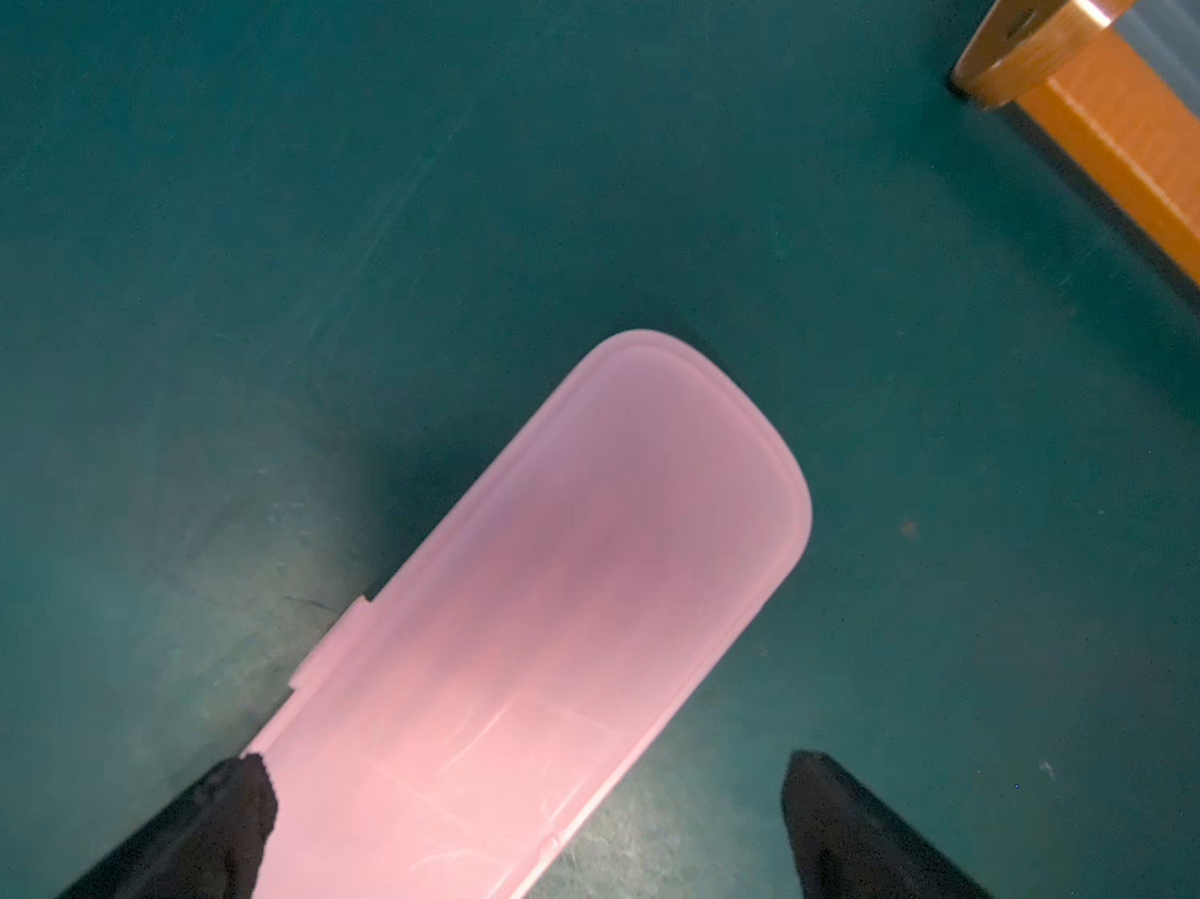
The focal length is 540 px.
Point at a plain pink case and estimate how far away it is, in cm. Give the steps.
Position in the image: (560, 604)
Opposite edges: (404, 564), (636, 760)
Size in pixels = sqrt((636 - 404)^2 + (760 - 564)^2) = 304 px
Real size: about 8.0 cm
Distance = focal length * real size / size in pixels = 540 * 8.0 / 304 = 14.2 cm
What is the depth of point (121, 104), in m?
0.126
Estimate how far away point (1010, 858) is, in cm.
16.7
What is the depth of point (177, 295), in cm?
13.0
